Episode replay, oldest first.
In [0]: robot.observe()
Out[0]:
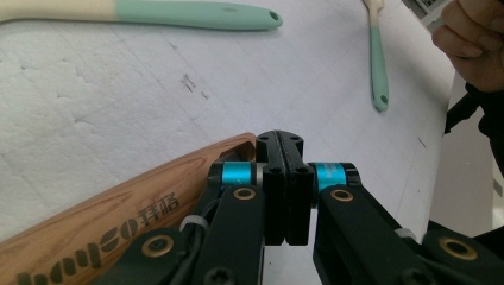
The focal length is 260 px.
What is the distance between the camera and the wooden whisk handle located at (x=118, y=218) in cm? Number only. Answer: 6.7
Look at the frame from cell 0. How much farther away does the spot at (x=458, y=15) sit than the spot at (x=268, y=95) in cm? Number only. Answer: 7.5
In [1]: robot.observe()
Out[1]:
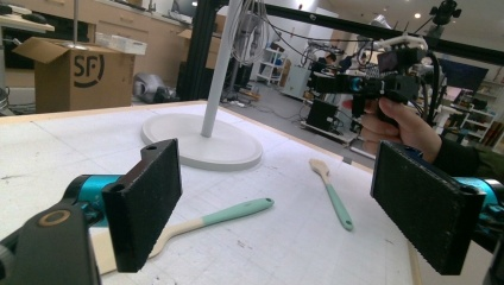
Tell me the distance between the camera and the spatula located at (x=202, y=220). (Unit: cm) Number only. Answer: 25.7
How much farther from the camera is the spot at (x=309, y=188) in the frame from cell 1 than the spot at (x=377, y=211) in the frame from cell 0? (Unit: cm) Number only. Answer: 33.8
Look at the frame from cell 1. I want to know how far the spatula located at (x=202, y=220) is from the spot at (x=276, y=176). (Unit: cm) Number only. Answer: 17.6
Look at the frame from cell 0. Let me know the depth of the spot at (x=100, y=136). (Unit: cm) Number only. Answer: 9.3
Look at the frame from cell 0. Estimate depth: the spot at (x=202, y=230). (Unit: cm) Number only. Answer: 6.1
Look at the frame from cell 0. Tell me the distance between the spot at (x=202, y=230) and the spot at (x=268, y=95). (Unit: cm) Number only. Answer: 9.9
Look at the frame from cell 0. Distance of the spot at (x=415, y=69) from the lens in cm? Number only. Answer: 27.8
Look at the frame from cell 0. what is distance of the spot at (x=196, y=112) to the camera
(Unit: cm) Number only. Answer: 11.8
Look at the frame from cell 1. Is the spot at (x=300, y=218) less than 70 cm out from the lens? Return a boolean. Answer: True
